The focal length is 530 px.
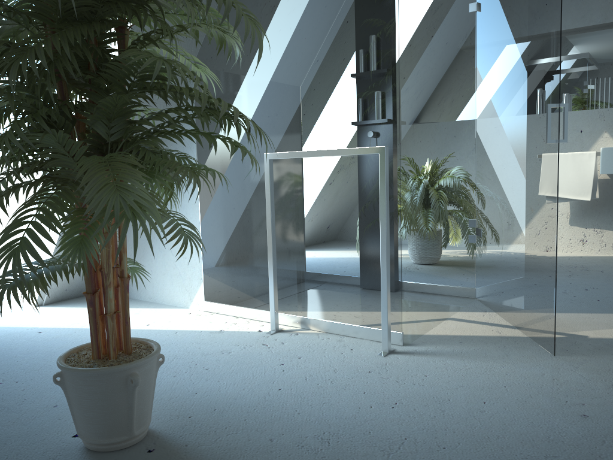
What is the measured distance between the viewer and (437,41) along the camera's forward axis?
3.11 metres

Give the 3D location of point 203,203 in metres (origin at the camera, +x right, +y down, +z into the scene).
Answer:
(-0.57, -0.15, 2.94)

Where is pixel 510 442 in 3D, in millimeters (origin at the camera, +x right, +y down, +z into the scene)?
(568, 591, 1475)

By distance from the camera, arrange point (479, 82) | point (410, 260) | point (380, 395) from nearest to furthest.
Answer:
point (380, 395) → point (479, 82) → point (410, 260)

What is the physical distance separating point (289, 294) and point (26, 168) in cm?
146

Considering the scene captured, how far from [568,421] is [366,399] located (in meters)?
0.61

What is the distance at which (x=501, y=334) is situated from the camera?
96.0 inches

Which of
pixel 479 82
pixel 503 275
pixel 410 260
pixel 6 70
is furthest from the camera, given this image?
pixel 410 260

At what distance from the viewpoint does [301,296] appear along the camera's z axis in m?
2.61

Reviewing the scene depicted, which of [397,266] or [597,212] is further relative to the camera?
[597,212]

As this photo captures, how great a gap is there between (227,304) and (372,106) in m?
1.34

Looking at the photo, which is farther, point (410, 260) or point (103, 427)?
point (410, 260)

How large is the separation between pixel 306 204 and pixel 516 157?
100 cm

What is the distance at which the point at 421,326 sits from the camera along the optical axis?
8.53 feet

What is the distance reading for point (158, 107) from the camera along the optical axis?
115 inches

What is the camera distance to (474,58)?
2997 mm

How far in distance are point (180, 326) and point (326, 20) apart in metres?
1.65

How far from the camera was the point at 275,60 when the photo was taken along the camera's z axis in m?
2.55

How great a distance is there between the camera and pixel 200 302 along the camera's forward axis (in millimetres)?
3032

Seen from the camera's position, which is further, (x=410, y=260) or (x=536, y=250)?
(x=410, y=260)

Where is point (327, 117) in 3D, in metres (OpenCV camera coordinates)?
(0.10, -0.51, 2.42)

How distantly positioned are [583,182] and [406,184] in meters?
1.97

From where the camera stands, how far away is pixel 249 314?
9.23 ft
